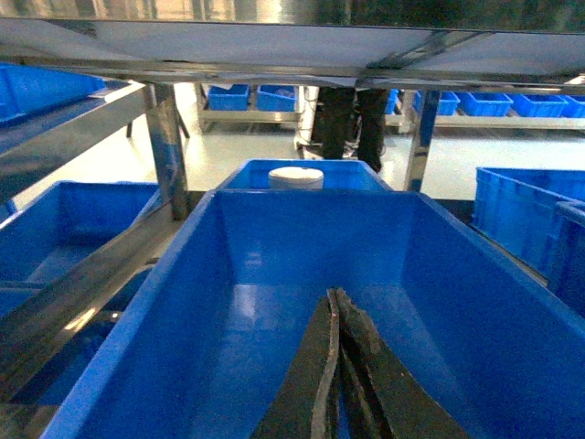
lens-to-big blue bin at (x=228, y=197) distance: 597 millimeters
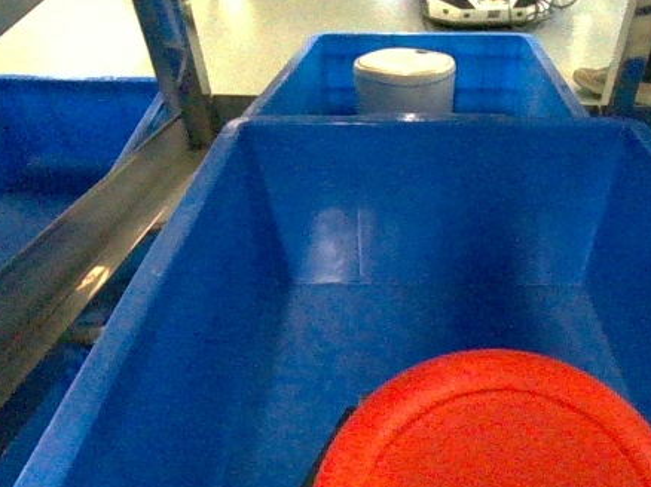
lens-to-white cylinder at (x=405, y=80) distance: 821 millimeters
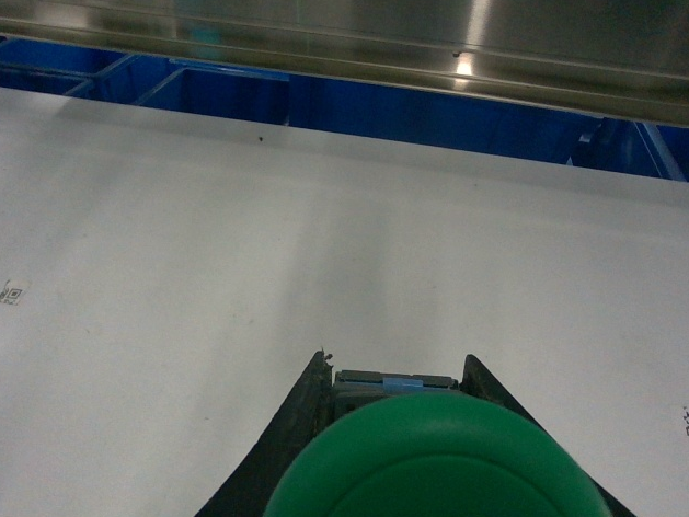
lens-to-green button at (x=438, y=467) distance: 58 millimeters
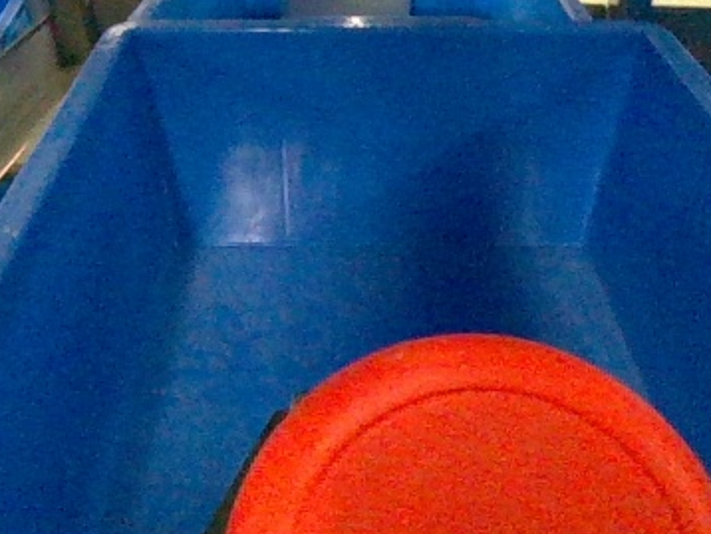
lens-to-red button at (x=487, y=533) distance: 62 millimeters
